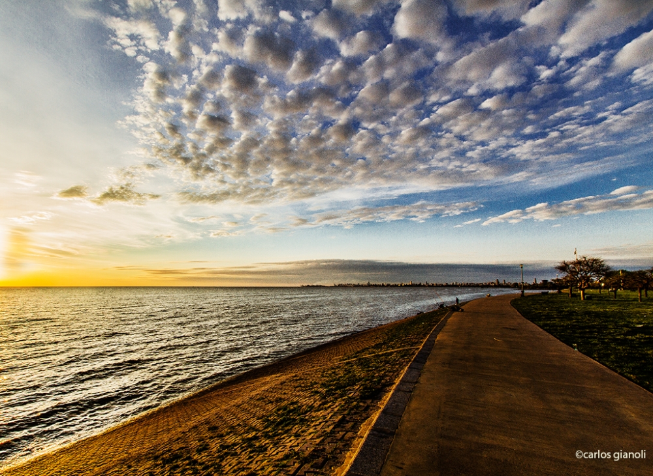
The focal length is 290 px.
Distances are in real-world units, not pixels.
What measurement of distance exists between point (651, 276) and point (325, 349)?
50.7 meters

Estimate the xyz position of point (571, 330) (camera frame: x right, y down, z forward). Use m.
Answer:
(12.92, 4.86, 15.24)

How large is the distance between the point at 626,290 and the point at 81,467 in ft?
332

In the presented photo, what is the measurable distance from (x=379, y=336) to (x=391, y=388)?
13871 mm

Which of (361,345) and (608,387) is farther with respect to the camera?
(361,345)

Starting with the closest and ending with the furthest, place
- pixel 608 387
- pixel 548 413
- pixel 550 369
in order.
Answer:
pixel 548 413 < pixel 608 387 < pixel 550 369

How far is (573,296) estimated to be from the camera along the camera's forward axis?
51500 millimetres

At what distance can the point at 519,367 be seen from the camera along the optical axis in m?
8.77

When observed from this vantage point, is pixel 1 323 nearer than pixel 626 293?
Yes

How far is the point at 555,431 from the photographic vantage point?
16.5ft

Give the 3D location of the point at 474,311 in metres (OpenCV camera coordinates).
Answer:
(13.66, 6.82, 26.66)

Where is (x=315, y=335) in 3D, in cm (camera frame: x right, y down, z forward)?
(-112, 950, 2817)

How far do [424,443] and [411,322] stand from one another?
21926 mm

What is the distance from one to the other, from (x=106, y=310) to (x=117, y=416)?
204 ft

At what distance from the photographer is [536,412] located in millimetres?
5785

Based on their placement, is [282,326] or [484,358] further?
[282,326]

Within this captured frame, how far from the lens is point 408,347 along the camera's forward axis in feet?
44.1

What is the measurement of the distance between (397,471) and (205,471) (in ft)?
14.3

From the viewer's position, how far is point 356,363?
1255 centimetres

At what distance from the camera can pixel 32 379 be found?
1681 cm

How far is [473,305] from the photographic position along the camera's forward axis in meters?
35.2

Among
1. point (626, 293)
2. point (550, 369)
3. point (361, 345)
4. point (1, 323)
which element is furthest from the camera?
point (626, 293)

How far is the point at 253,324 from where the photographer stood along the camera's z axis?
117 feet
